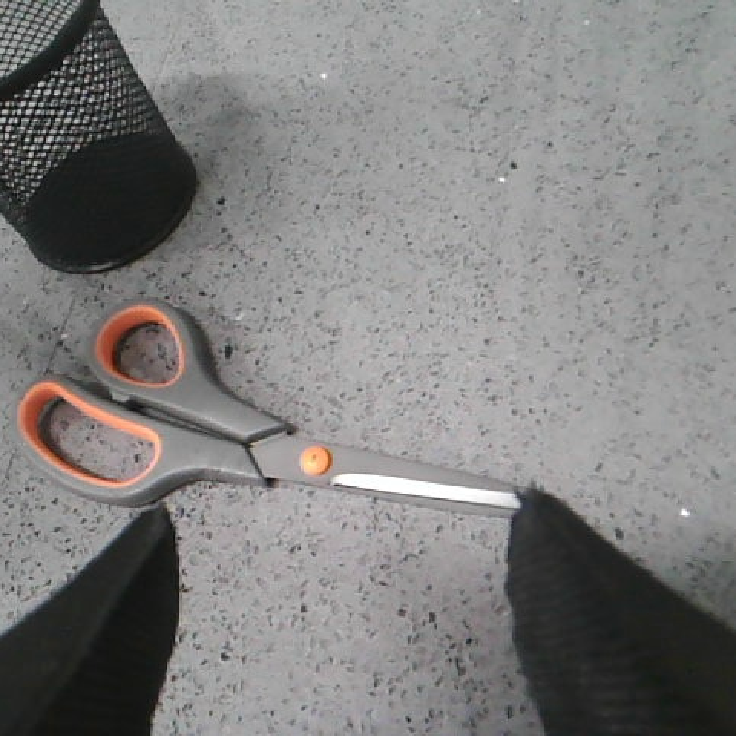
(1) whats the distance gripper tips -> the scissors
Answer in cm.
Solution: 14.9 centimeters
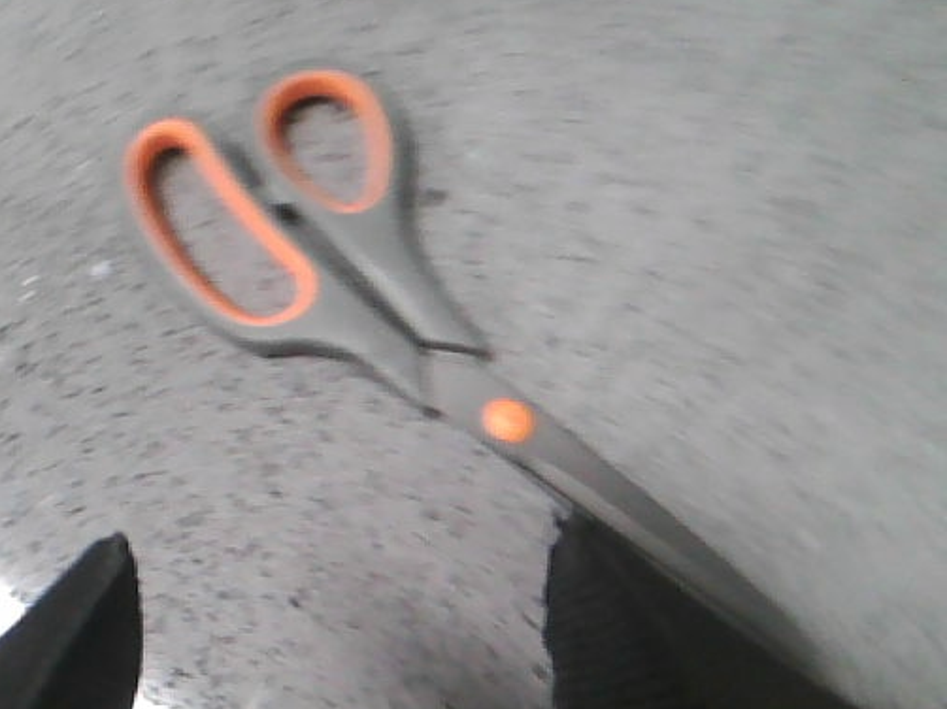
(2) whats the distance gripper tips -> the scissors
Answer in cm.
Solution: 11.6 centimeters
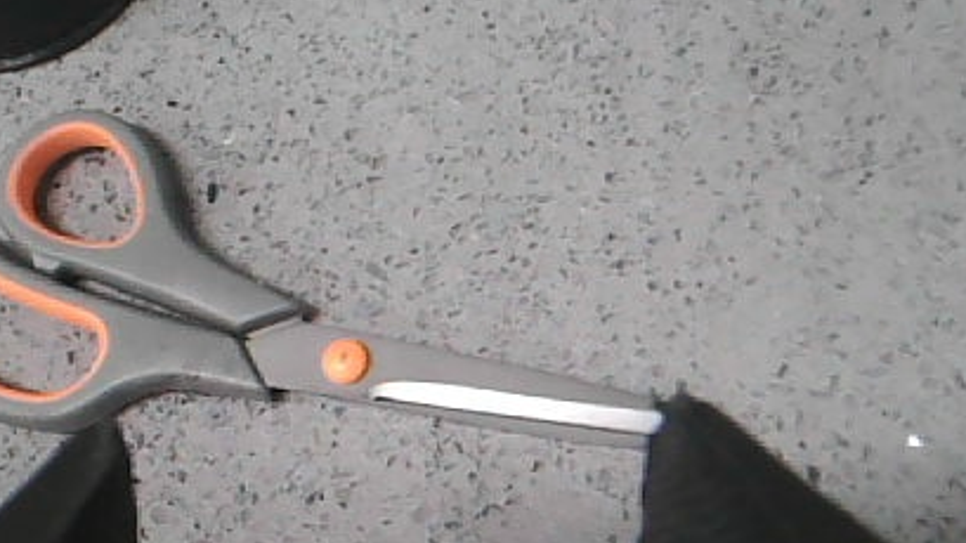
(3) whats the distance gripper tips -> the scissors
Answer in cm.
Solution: 14.6 centimeters
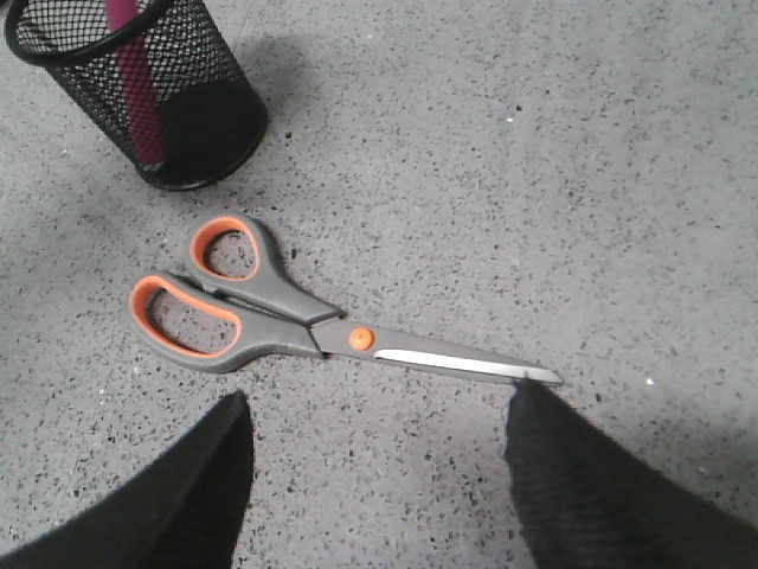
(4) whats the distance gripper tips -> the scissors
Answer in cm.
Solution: 14.7 centimeters
